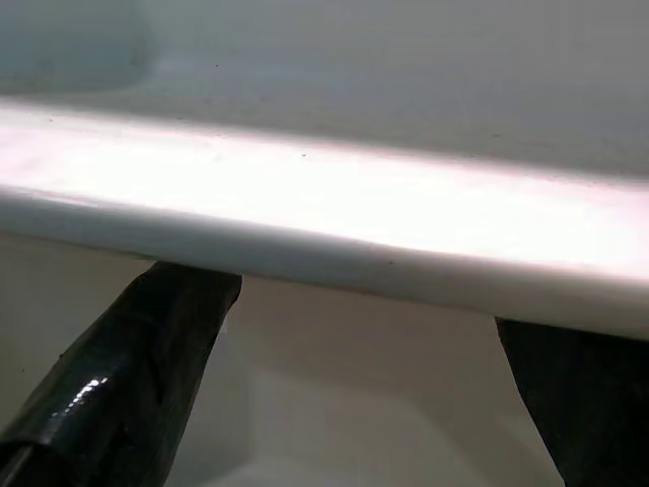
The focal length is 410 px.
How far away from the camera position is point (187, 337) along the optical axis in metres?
0.070

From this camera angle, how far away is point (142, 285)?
6.8 centimetres

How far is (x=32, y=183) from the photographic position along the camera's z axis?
0.204 feet

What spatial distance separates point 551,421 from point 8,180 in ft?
0.320

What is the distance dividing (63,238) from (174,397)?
31 millimetres

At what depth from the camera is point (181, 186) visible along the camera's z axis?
0.064 metres

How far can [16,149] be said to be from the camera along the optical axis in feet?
0.232

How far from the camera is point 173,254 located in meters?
0.061

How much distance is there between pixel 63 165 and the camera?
67 millimetres

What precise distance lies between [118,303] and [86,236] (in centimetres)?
1.2

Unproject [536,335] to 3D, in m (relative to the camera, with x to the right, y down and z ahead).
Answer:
(0.037, 0.017, 0.072)

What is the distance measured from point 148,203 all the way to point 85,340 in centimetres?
2.2

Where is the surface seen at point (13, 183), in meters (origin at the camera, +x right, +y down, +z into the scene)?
(-0.048, -0.009, 0.062)

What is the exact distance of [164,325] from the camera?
0.210 ft

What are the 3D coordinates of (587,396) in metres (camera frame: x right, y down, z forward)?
(0.040, 0.024, 0.063)

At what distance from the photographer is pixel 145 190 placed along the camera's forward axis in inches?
2.45

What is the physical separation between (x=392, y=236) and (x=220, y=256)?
2.5cm
